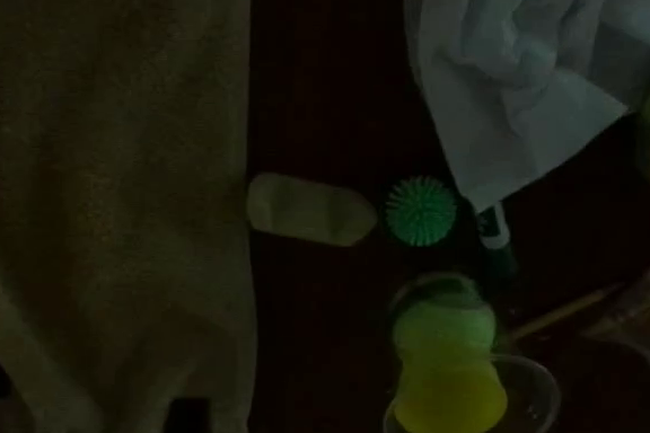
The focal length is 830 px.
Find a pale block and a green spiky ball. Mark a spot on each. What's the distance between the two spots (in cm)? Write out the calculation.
Pale block: pixel (310, 209), depth ≈ 45.1 cm
Green spiky ball: pixel (422, 211), depth ≈ 45.0 cm
Gap in the image plane ≈ 6.1 cm
Depth gap = 45.1 − 45.0 = 0.1 cm
Distance = √(gap in the image plane² + depth gap²) = √(6.1² + 0.1²) = 6.1 cm
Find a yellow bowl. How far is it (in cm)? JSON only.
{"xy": [451, 401], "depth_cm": 45.2}
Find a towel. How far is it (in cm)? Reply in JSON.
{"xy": [96, 187], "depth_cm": 43.3}
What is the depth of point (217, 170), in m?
0.440
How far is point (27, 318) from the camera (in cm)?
47.9
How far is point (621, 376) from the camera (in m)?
0.600
